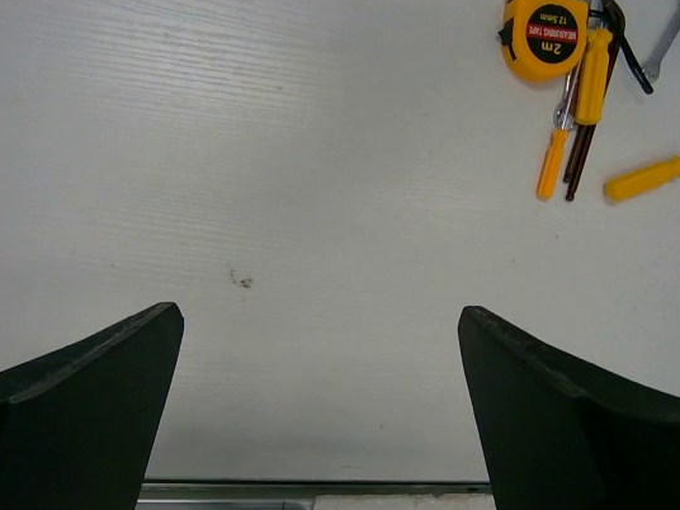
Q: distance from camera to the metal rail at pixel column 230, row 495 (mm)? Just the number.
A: 341
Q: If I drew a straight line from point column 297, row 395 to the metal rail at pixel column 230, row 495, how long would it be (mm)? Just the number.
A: 84
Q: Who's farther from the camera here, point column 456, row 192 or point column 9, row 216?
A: point column 456, row 192
